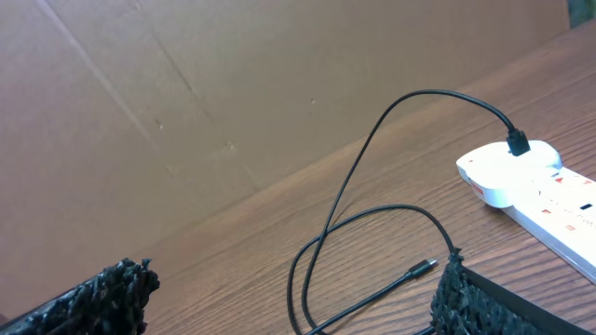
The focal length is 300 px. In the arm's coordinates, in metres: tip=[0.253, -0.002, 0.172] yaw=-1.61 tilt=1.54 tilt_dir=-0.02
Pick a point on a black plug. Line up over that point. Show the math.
Black plug: pixel (518, 142)
Spot straight below the gripper: below the image
Offset right in the image ≈ 0.160 m
Offset up in the image ≈ 0.182 m
Image right, in the arm's axes = (cos(yaw), sin(yaw)) = (cos(-1.61), sin(-1.61)) = (-0.039, -0.999)
Image up, in the arm's axes = (-sin(yaw), cos(yaw)) = (0.999, -0.039)
Move = offset right × image right + offset up × image up = 0.160 × (-0.039, -0.999) + 0.182 × (0.999, -0.039) = (0.176, -0.167) m
New position = tip + move = (0.253, -0.002) + (0.176, -0.167) = (0.429, -0.169) m
Distance to move = √(0.176² + (-0.167)²) = 0.243 m
Lined up before the move (within 0.02 m)? 0.243 ≥ 0.02, so no
